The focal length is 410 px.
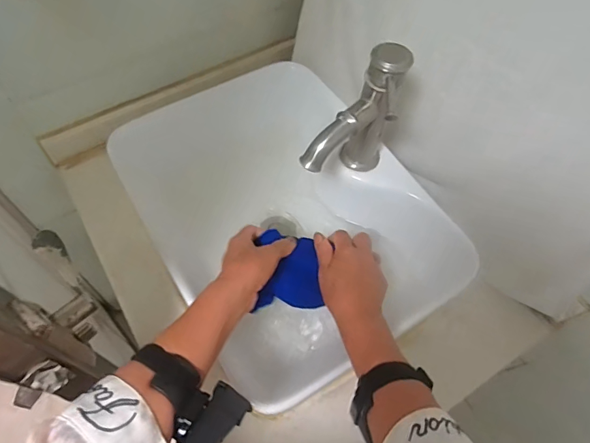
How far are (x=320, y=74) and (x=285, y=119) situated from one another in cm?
18.4

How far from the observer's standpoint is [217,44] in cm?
79.5

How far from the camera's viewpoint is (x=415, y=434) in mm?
338

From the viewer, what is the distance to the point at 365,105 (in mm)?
520

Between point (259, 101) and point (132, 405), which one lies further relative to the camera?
point (259, 101)

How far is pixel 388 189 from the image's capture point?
65.5 cm

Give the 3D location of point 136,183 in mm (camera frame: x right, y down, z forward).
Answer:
(-232, -56, 586)

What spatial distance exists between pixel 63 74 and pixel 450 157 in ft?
2.046

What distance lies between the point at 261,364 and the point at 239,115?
367 millimetres

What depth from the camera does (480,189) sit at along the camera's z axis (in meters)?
0.634

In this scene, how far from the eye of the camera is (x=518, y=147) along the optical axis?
0.564 m

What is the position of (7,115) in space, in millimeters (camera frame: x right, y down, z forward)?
(-445, -163, 603)

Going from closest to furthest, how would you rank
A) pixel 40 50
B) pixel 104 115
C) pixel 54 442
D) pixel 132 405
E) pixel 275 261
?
pixel 54 442
pixel 132 405
pixel 275 261
pixel 40 50
pixel 104 115

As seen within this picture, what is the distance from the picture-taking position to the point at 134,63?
2.332ft

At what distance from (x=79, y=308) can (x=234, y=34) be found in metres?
0.639

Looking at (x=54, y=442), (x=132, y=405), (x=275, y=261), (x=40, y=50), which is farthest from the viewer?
(x=40, y=50)

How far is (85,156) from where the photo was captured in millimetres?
741

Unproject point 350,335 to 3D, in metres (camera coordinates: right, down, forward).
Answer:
(0.059, 0.123, 0.451)

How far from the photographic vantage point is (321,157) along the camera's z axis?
0.504 m

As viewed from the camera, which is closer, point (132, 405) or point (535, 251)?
point (132, 405)

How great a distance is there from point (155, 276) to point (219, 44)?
466 mm

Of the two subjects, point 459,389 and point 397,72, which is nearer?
point 397,72

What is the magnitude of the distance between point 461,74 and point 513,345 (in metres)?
0.405
